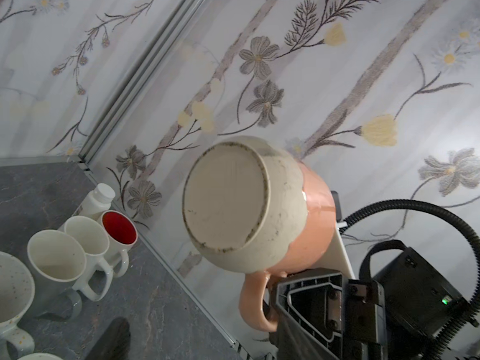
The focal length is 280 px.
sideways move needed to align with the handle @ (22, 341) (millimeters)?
left 190 millimeters

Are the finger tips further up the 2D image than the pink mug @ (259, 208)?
no

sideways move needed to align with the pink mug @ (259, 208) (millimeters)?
right 32 millimeters

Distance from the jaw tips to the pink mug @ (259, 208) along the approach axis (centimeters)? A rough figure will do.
about 7 centimeters

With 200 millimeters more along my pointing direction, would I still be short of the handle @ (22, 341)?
no

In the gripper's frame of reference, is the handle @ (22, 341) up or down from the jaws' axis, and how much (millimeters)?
down 194 millimeters

